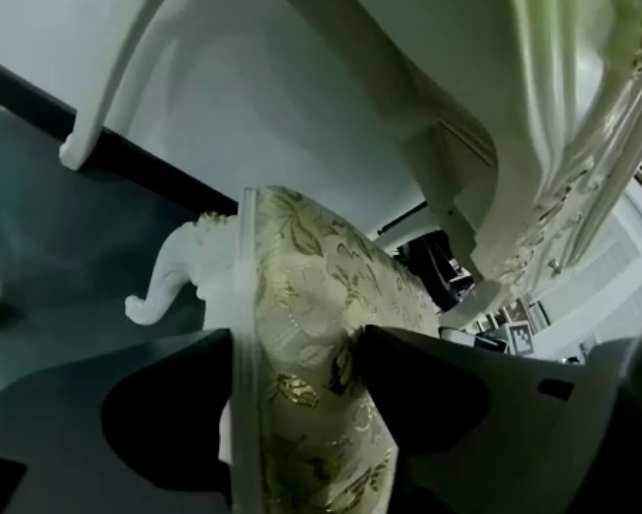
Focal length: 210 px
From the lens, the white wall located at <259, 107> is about 14.3 in away.
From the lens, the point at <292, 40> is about 10.4 in away.
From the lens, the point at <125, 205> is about 14.9 in away.
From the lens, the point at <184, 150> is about 15.6 in away.
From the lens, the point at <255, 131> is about 16.0 in away.
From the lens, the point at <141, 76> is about 9.3 in away.
